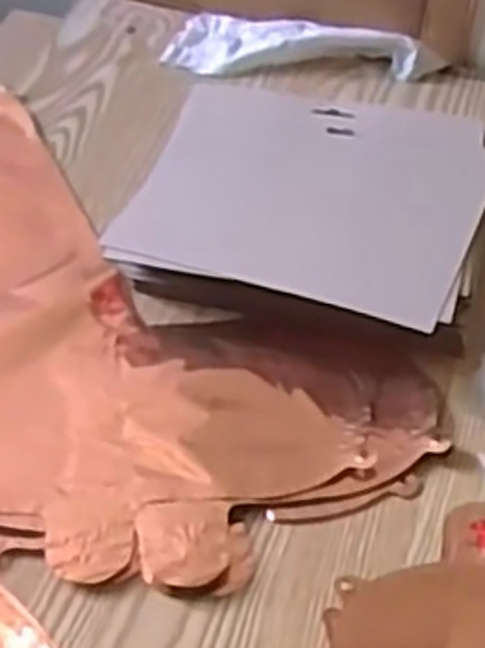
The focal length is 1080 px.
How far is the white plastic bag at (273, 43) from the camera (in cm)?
79.9
